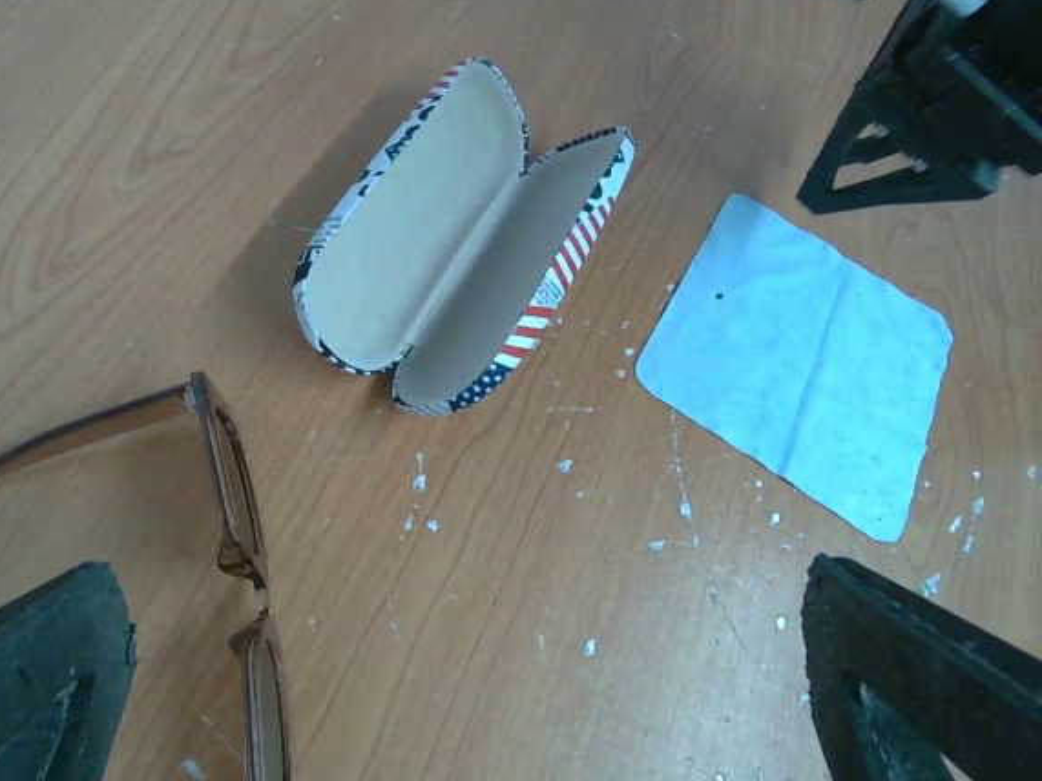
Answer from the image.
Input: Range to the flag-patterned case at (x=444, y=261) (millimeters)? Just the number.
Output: 310
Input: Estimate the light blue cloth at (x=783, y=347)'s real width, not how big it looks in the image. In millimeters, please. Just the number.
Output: 133
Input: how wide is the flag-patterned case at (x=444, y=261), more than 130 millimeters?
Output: No.
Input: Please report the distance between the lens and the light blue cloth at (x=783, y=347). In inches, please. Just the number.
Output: 13.2
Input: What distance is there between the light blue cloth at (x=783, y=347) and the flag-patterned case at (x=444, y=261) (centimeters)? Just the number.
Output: 16.7
